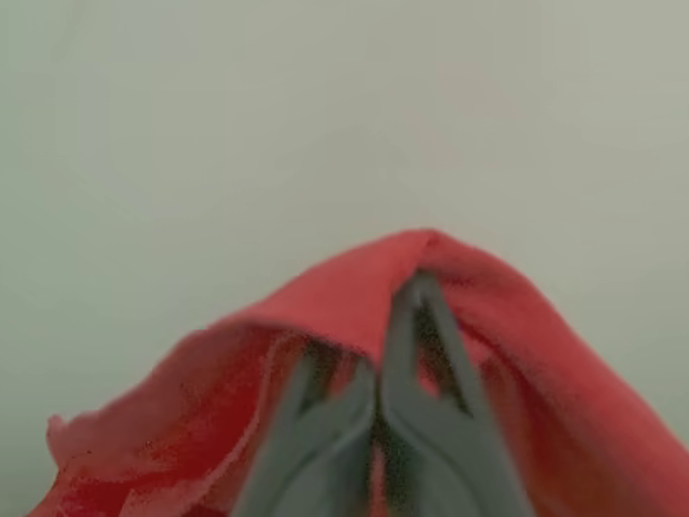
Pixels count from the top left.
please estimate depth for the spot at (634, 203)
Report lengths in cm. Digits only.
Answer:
43.1
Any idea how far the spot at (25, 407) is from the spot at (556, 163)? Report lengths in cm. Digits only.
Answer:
28.5
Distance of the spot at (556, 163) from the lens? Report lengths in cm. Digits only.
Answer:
40.8
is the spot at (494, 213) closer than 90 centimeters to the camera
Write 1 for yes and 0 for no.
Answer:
1
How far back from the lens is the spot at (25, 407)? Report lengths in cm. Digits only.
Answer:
39.9
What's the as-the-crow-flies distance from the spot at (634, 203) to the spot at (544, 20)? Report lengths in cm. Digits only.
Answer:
11.8
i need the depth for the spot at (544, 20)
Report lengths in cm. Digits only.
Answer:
37.1
